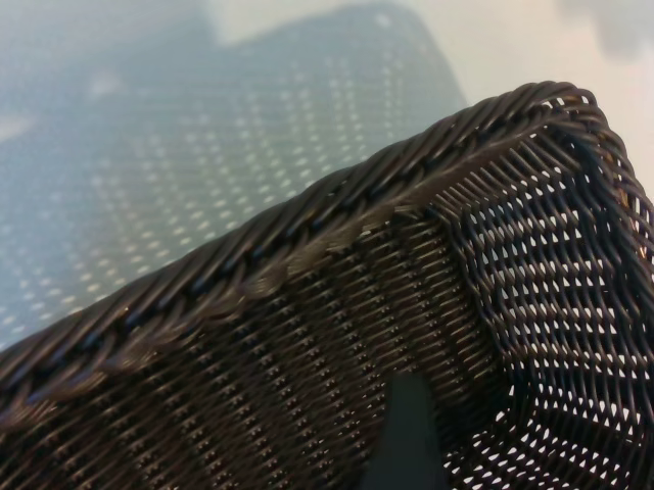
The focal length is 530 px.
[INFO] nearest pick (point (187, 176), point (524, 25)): point (187, 176)
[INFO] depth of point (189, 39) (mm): 246
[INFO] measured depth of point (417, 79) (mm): 284
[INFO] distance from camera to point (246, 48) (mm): 254
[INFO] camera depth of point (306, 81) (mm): 266
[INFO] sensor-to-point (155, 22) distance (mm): 240
